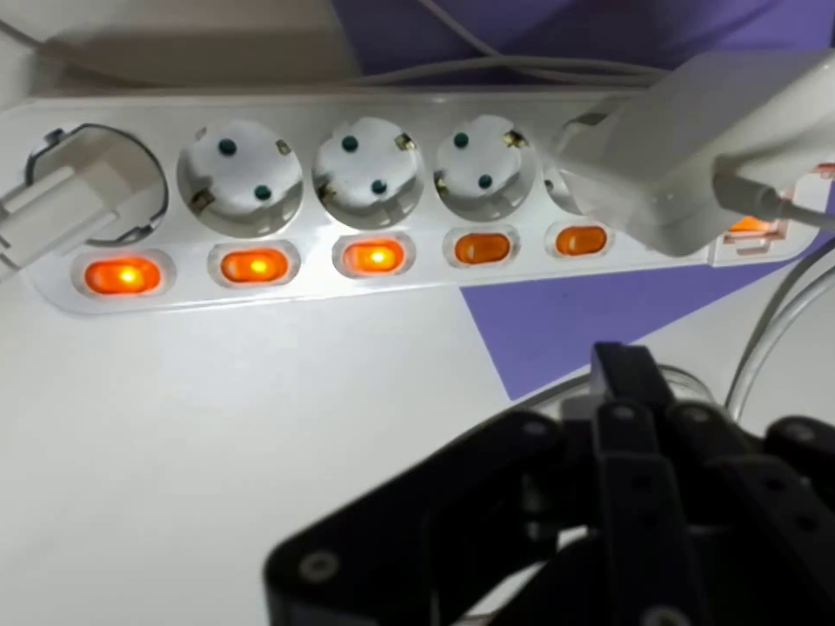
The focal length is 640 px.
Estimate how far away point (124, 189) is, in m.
0.192
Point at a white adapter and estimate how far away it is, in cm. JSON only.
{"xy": [755, 114], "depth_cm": 17.8}
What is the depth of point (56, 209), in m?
0.184
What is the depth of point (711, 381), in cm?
36.6
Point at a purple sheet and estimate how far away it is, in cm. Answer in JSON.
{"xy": [543, 318], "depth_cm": 31.5}
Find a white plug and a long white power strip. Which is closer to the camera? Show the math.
White plug: pixel (90, 198), depth ≈ 18.6 cm
Long white power strip: pixel (364, 192), depth ≈ 24.3 cm
Depths: 18.6 < 24.3
Answer: white plug
